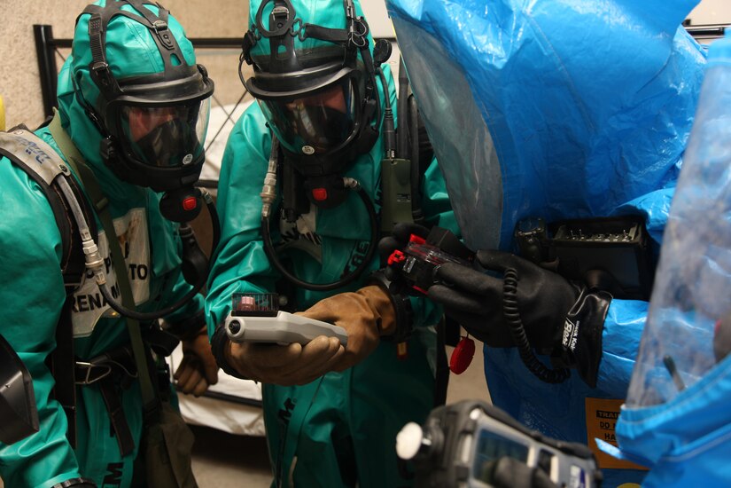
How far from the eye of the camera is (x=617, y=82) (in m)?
0.97

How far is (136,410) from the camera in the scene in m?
1.67

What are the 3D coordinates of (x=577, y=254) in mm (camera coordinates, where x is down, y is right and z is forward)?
(16, 336, 1089)

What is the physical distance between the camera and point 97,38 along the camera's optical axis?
1436mm

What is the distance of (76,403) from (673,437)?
4.16ft

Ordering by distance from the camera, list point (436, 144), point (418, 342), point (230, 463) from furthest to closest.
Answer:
point (230, 463), point (418, 342), point (436, 144)

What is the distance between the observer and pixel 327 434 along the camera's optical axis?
168 centimetres

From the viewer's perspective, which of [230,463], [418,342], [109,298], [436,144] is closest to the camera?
[436,144]

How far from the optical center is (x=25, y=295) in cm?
133

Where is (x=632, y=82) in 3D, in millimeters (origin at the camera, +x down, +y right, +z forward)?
(-229, 378, 974)

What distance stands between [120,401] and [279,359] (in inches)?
20.3

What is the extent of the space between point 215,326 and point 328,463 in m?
0.46

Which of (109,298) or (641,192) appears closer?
(641,192)

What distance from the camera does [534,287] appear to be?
105 centimetres

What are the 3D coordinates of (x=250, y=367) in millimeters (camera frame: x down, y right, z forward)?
(251, -234, 1396)

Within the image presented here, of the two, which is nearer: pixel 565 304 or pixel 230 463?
pixel 565 304

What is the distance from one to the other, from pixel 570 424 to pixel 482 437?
62cm

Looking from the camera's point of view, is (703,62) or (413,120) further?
(413,120)

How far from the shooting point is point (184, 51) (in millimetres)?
1539

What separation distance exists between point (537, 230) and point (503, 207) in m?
0.07

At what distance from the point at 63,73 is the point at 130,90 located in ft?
0.81

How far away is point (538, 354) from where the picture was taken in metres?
1.18

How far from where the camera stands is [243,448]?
291cm
